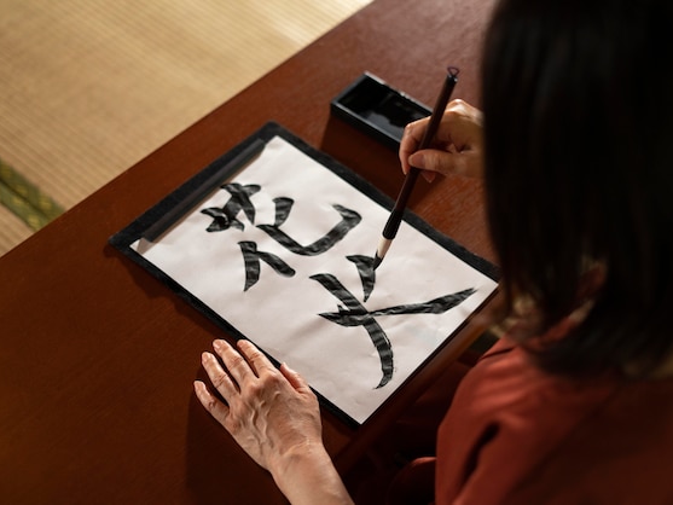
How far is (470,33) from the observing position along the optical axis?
112cm

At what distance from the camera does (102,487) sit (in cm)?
72

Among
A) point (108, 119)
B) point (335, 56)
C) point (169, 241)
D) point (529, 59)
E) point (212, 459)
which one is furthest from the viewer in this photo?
point (108, 119)

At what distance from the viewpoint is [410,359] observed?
2.70 feet

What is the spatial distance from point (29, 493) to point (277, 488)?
0.79 feet

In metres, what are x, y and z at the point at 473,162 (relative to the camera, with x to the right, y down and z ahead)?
(0.17, -0.11, 0.88)

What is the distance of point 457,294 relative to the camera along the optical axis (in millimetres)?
878

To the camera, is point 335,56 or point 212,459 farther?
point 335,56

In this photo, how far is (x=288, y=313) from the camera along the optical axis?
844 mm

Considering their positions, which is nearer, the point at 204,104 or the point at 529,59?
the point at 529,59

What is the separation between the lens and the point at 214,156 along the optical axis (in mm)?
962

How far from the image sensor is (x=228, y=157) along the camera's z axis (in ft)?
3.15

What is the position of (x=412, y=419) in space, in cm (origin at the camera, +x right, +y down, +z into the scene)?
(10, 22, 95)

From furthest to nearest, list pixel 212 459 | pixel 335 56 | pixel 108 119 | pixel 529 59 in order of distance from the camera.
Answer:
pixel 108 119 → pixel 335 56 → pixel 212 459 → pixel 529 59

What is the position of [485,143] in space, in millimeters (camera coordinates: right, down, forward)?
(102, -75, 501)

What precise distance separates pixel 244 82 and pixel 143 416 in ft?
3.91

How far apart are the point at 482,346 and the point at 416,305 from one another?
0.54 meters

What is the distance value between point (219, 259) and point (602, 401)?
1.58ft

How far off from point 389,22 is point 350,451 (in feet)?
2.21

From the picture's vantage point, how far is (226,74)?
1809 mm

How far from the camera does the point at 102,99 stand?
172 cm

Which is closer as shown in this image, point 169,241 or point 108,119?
point 169,241

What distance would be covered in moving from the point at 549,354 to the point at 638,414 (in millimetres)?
84
